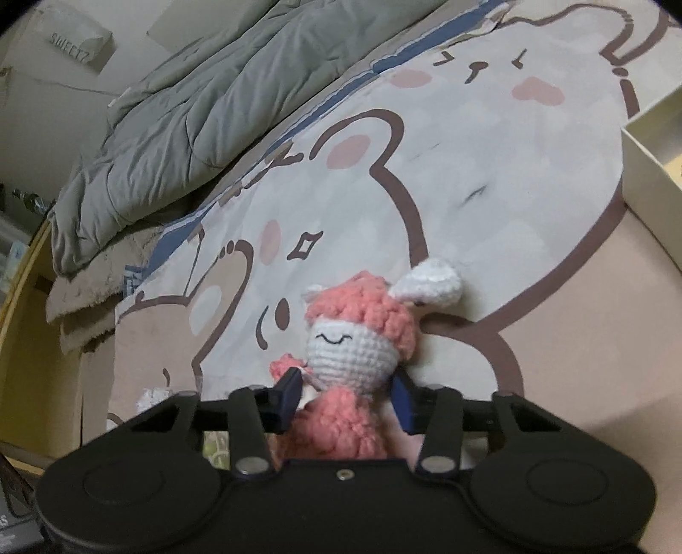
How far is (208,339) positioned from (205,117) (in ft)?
1.304

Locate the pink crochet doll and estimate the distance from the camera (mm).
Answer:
(354, 341), 122 mm

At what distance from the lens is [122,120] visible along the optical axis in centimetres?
55.6

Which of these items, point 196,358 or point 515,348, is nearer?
point 515,348

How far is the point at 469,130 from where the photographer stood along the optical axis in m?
0.190

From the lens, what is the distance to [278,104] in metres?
0.431

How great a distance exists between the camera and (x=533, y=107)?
16.3 centimetres

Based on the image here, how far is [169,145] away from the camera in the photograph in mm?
438

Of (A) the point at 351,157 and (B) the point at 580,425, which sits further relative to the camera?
(A) the point at 351,157

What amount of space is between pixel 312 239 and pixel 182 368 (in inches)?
8.30

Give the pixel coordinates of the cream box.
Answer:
(652, 171)

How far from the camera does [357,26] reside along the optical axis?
36.3cm

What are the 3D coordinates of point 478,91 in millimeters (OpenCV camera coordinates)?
(104, -162, 197)

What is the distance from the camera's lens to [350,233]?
0.217 m

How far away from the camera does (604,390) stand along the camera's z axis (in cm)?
9.4

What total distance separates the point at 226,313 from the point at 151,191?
35.5 centimetres

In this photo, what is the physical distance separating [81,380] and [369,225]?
855mm

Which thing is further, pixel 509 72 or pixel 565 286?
pixel 509 72

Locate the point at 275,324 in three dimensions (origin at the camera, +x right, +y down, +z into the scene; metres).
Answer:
(-0.053, 0.020, 0.228)
